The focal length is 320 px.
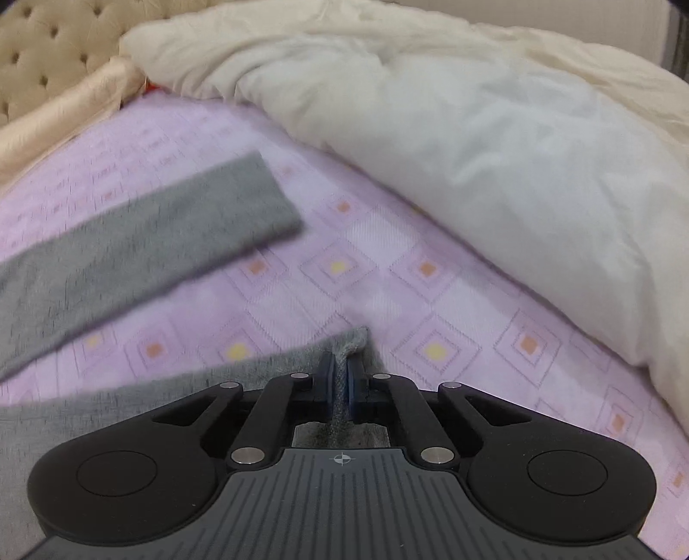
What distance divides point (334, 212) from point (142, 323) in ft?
0.45

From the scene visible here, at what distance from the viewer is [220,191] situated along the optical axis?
223mm

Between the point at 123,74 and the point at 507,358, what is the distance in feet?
3.04

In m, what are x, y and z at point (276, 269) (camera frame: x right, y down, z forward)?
(-0.038, -0.010, 0.182)

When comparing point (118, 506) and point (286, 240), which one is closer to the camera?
point (118, 506)

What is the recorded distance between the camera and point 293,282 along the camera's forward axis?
0.18 meters

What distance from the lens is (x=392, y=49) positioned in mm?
288

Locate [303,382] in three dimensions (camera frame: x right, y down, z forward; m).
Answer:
(-0.012, 0.030, 0.094)

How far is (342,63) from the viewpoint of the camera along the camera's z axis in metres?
0.29

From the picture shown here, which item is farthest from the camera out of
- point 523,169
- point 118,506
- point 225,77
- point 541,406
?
point 225,77

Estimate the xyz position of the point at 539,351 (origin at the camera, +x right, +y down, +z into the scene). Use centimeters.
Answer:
(10.8, 3.6, 14.5)

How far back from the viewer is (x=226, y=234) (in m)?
0.19

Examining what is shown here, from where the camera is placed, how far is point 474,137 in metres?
0.18

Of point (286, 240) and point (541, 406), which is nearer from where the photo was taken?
point (541, 406)

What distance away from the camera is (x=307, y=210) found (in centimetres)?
20.7

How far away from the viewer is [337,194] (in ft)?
0.70

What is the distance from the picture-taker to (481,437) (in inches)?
2.31

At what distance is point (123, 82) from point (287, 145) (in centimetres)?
67.5

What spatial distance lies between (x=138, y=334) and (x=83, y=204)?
0.654 feet

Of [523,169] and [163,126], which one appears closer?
[523,169]

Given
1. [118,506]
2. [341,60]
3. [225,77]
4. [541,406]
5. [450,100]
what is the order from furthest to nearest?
[225,77] → [341,60] → [450,100] → [541,406] → [118,506]

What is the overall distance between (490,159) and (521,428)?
170 mm

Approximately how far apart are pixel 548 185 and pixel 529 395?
0.12 m
